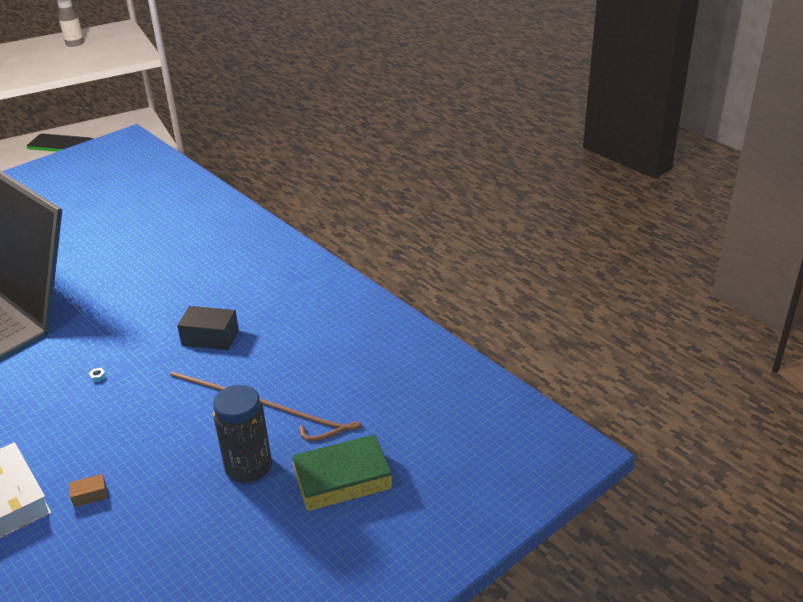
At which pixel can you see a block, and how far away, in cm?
[88, 490], 117.3 cm

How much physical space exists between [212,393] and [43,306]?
0.32 meters

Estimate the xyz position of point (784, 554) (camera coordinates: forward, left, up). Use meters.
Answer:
(1.840, -0.751, -0.498)

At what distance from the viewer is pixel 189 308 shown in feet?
4.71

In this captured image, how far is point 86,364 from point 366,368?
1.376ft

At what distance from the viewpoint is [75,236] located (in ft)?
5.53

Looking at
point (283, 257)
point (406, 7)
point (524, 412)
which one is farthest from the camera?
point (406, 7)

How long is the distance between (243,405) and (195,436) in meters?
0.17

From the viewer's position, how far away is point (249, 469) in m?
1.18

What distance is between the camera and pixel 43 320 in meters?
1.45

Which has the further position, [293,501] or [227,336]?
[227,336]

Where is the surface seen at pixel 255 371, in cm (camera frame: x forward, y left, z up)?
(137.3, 21.4, -10.4)

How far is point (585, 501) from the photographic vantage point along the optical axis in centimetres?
117.5

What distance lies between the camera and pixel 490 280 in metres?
2.60

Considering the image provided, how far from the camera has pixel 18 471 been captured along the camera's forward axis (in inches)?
46.70

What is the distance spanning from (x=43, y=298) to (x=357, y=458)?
58.8 centimetres

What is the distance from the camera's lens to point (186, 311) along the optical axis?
4.684 feet

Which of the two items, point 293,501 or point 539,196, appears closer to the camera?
point 293,501

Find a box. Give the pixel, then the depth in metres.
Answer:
(208, 328), 1.393 metres
